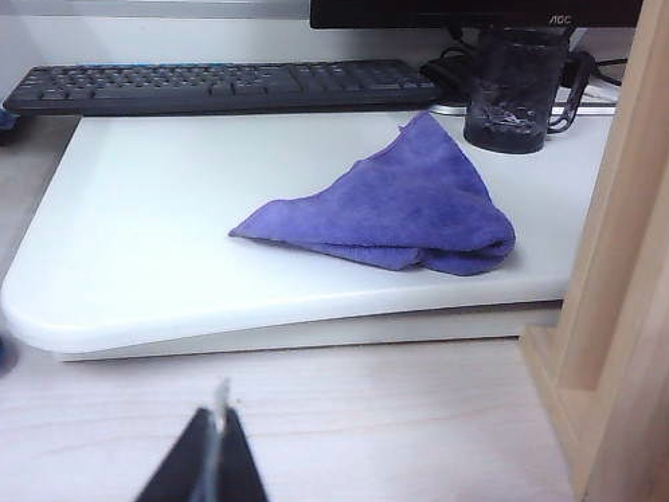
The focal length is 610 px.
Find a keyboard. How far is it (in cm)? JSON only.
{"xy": [220, 85], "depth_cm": 64.0}
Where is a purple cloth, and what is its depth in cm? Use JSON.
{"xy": [395, 204], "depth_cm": 38.3}
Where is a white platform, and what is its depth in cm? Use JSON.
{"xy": [147, 250], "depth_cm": 38.1}
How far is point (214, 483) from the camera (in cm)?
8.3
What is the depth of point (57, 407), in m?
0.333
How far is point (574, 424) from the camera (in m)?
0.316
